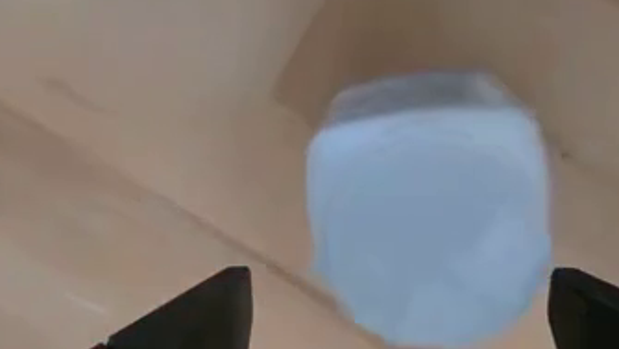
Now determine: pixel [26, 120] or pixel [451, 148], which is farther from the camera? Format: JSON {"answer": "pixel [26, 120]"}
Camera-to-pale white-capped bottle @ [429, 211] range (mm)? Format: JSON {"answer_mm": 99}
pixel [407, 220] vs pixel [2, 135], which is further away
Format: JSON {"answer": "pixel [2, 135]"}
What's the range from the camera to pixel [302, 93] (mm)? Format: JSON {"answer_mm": 181}
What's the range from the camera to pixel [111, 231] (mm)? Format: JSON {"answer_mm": 202}
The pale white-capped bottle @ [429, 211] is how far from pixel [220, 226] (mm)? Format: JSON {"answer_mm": 110}
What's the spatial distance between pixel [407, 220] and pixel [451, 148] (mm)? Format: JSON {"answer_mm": 14}
